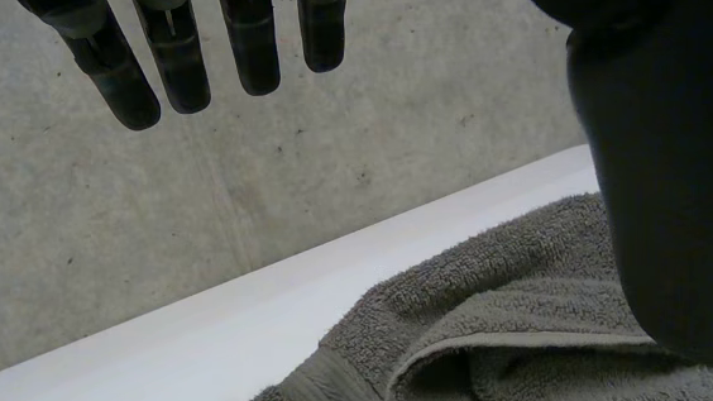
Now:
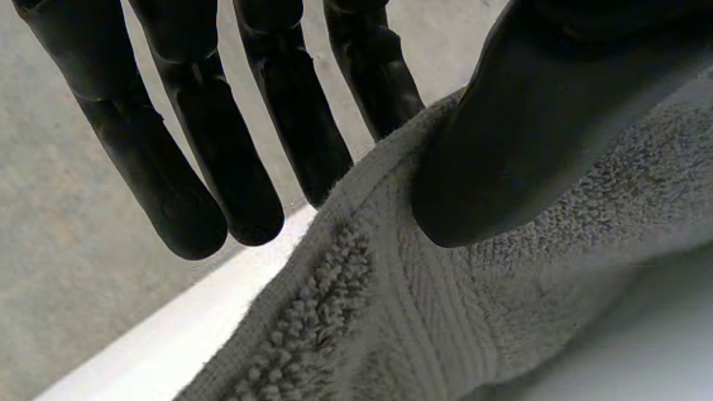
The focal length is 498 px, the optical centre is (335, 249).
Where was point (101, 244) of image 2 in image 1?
[0, 277]
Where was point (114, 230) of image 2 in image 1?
[17, 266]
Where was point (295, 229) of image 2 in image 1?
[197, 308]
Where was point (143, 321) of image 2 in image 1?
[22, 363]
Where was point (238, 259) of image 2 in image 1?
[134, 323]
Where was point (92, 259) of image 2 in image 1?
out of view
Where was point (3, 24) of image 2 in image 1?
out of view
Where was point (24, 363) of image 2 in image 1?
out of view
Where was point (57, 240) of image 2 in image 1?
out of view
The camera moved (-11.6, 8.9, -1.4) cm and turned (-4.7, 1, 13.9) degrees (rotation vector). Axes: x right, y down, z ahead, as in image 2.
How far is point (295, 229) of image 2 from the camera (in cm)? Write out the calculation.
Same point in image 1: (197, 308)
Lens distortion: small
Without the rotation = (197, 308) rotated by (4.7, -1, -13.9) degrees = (202, 300)
Parallax in x = 202 - 295 = -93 px
Pixels from centre = 202 - 335 = -133 px
Depth = (focal length × move right - pixels from centre × move ahead) / parallax = (498 × (-11.6) - (-133) × (-1.4)) / (-93) = (-5776.8 - 186.2) / (-93) = -5963 / (-93) = 64.1 cm
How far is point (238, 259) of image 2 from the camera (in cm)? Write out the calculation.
Same point in image 1: (134, 323)
Lens distortion: small
Without the rotation = (134, 323) rotated by (4.7, -1, -13.9) degrees = (145, 329)
Parallax in x = 145 - 238 = -93 px
Pixels from centre = 145 - 335 = -190 px
Depth = (focal length × move right - pixels from centre × move ahead) / parallax = (498 × (-11.6) - (-190) × (-1.4)) / (-93) = (-5776.8 - 266) / (-93) = -6042.8 / (-93) = 65.0 cm
